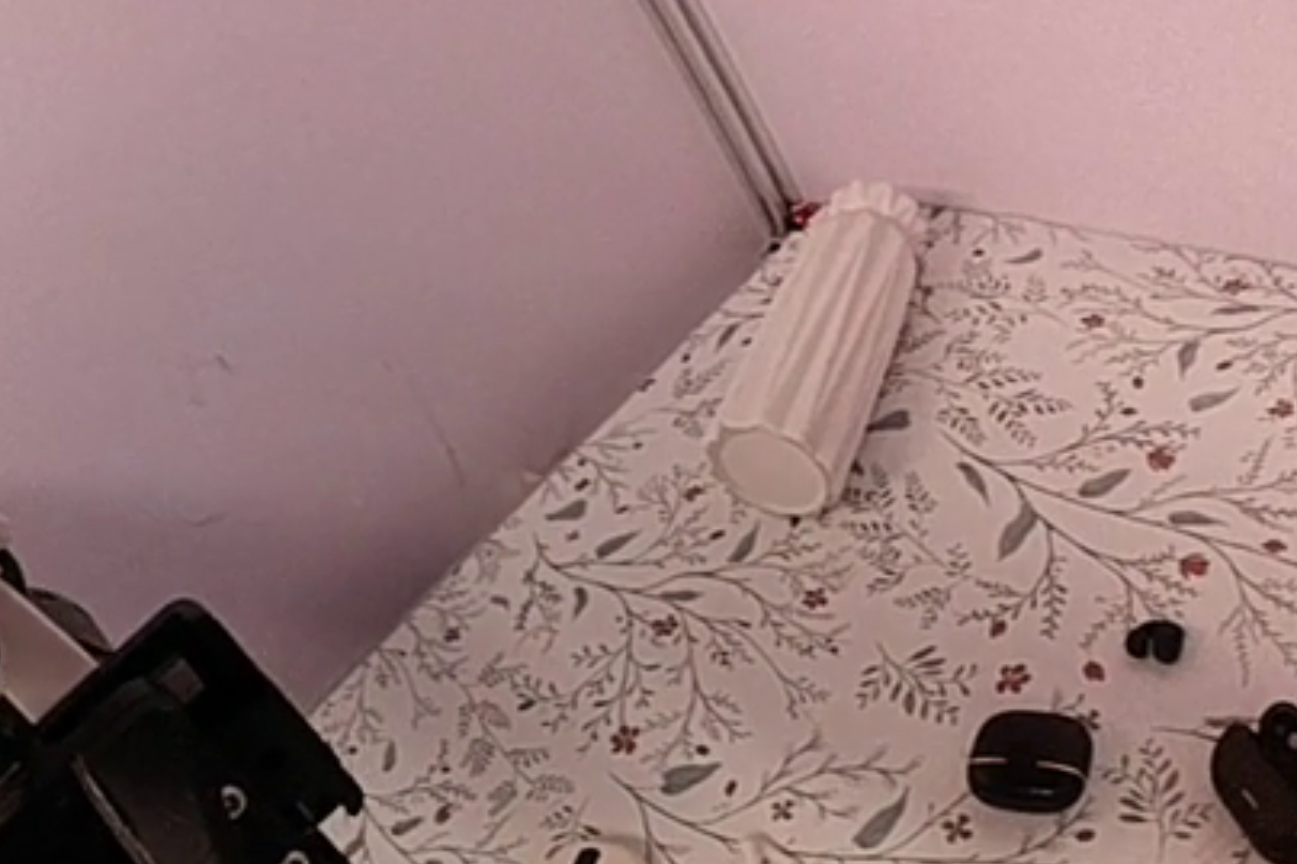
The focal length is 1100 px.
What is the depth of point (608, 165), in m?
0.807
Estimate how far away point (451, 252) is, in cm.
76.8
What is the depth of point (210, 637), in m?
0.212
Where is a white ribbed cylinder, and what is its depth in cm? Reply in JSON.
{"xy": [797, 409], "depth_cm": 56.7}
